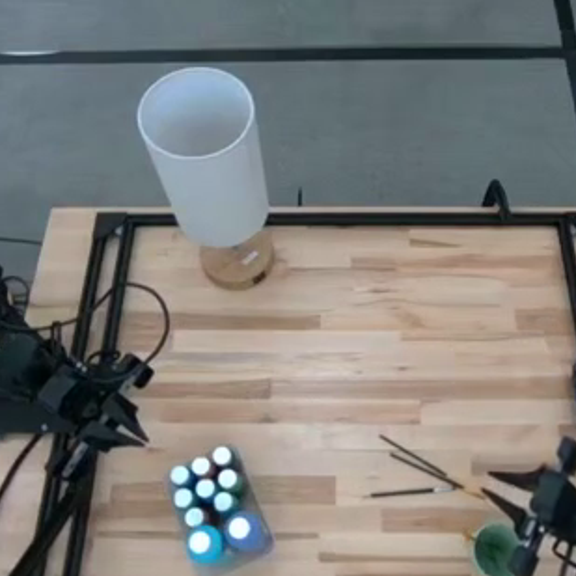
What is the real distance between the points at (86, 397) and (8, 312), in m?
0.231
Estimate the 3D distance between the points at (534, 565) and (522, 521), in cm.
5.3
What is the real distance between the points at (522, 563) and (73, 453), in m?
0.575
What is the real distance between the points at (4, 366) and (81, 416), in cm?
11.3
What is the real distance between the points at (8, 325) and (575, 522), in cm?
82.3
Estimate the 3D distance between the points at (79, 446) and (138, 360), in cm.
13.2
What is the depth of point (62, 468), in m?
0.764
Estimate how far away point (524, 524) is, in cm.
72.9
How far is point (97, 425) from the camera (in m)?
0.761
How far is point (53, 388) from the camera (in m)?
0.737
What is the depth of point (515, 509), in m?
0.740
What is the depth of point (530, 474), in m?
0.757
